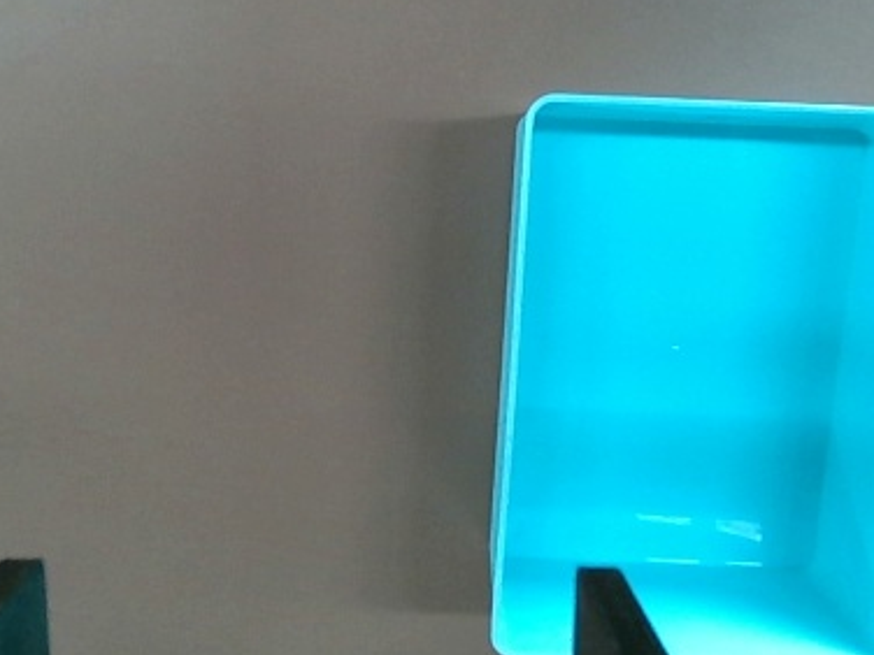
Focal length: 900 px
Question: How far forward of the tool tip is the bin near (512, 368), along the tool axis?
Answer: about 331 millimetres

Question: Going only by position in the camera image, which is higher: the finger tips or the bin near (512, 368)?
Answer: the bin near (512, 368)

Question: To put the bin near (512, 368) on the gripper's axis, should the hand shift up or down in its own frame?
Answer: down

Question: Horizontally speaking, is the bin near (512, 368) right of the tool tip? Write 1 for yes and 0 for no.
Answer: 1

